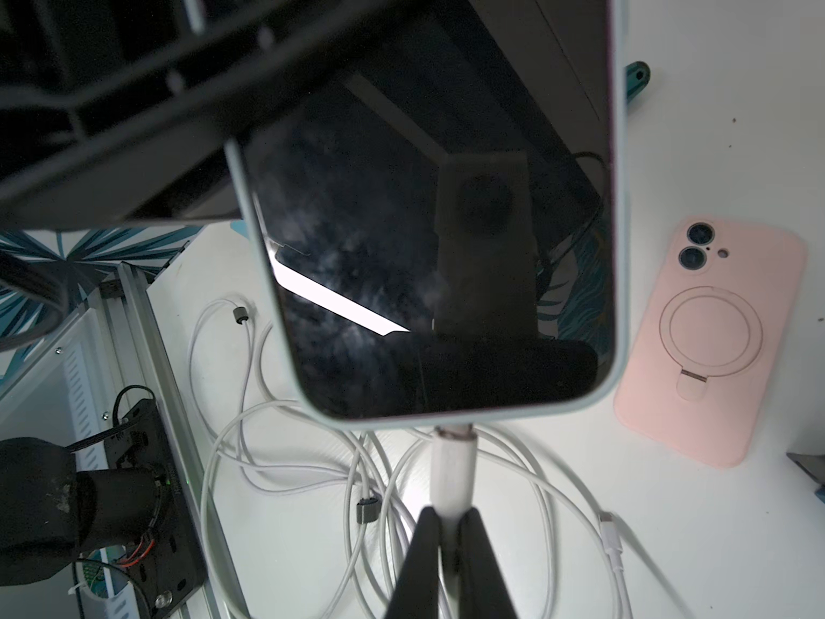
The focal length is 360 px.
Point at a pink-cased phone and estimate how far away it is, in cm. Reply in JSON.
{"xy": [690, 391], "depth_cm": 23.7}
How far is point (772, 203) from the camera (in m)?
0.255
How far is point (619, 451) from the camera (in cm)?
24.9
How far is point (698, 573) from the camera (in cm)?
21.8
